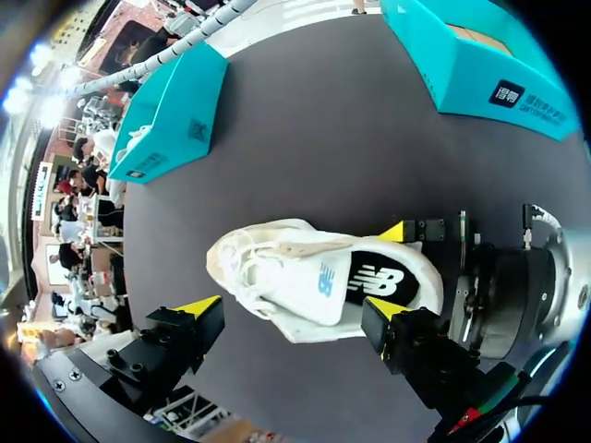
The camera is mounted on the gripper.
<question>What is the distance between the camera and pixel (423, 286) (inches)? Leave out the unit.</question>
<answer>5.5</answer>
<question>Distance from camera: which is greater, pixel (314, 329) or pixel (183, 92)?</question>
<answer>pixel (183, 92)</answer>
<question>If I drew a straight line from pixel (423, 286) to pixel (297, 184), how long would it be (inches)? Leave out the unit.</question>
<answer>7.9</answer>
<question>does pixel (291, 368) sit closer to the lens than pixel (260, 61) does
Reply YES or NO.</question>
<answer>YES</answer>
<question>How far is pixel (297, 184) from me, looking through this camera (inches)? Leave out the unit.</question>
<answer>10.5</answer>
